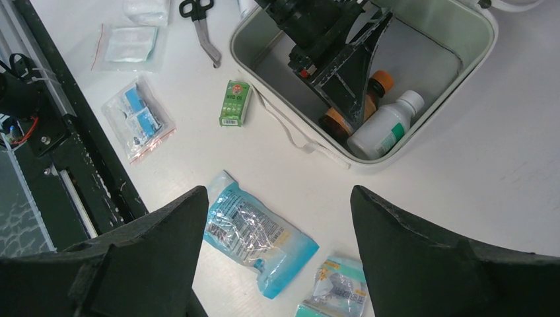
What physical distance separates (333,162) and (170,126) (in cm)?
25.9

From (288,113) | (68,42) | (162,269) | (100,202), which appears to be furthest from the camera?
(68,42)

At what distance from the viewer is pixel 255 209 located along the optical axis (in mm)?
384

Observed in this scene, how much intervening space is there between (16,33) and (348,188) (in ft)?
2.273

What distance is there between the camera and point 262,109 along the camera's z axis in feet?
1.384

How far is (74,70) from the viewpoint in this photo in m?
0.507

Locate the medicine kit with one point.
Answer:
(430,66)

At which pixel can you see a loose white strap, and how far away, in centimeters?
(291,135), 40.5 centimeters

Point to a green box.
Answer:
(234, 102)

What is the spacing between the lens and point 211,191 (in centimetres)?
40.6

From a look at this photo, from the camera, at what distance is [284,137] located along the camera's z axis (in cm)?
40.7

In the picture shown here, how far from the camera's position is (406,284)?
8.4 centimetres

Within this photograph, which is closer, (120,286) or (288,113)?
(120,286)

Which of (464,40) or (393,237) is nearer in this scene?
(393,237)

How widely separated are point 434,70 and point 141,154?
44.6 centimetres

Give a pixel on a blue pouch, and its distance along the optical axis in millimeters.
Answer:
(257, 234), 374 millimeters

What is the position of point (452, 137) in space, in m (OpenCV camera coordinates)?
(0.218, -0.027, 0.363)

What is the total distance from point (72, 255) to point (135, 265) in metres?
0.015

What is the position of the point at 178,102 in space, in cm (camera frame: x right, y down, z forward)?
(-16.6, -9.0, 45.3)

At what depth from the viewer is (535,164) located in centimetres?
34.0

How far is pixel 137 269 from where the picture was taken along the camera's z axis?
2.97 inches
